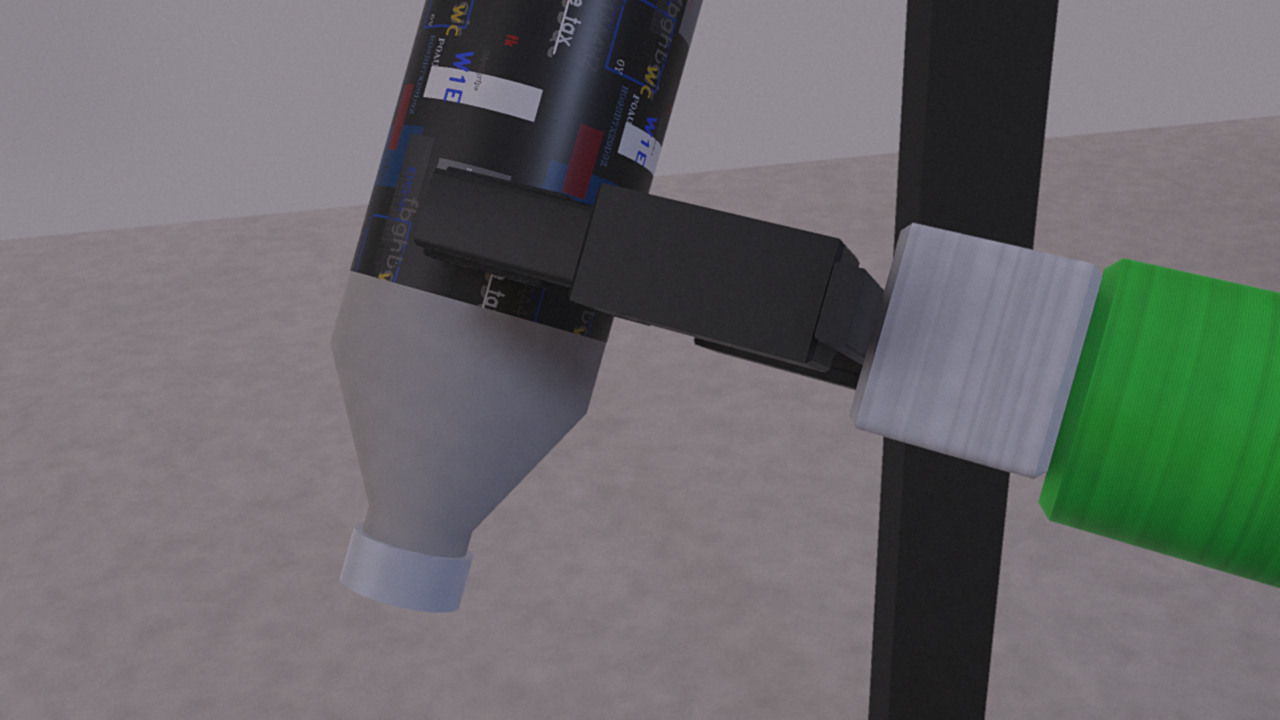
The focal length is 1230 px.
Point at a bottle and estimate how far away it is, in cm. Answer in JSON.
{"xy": [468, 337], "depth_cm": 27.1}
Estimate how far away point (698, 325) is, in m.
0.228
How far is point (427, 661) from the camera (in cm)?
188.0
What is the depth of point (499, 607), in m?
2.001
